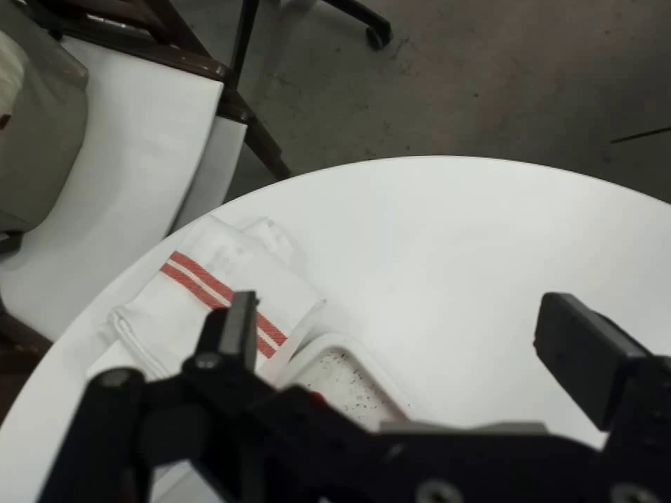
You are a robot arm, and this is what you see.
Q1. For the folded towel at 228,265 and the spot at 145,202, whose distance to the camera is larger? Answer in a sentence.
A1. For the folded towel at 228,265 versus the spot at 145,202, the deeper object is the spot at 145,202.

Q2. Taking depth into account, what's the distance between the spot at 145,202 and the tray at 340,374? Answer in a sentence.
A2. The segment joining the spot at 145,202 and the tray at 340,374 has a length of 0.414 m.

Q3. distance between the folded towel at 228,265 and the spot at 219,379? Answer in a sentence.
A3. The folded towel at 228,265 and the spot at 219,379 are 0.359 m apart.

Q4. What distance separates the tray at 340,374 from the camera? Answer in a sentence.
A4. In camera coordinates, the tray at 340,374 has a depth of 0.467 m.

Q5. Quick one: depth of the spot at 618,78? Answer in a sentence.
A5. The spot at 618,78 has a depth from the camera of 1.316 m.

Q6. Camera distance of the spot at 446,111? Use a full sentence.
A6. The camera's distance to the spot at 446,111 comes out to 1.341 m.

